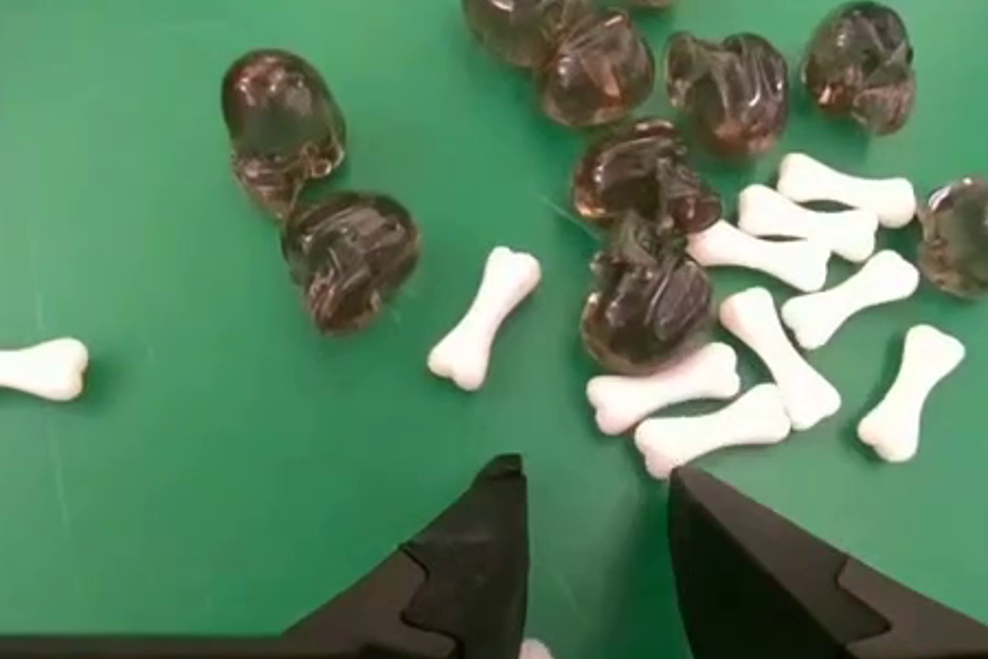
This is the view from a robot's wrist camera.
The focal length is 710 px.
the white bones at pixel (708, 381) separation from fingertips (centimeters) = 2.8
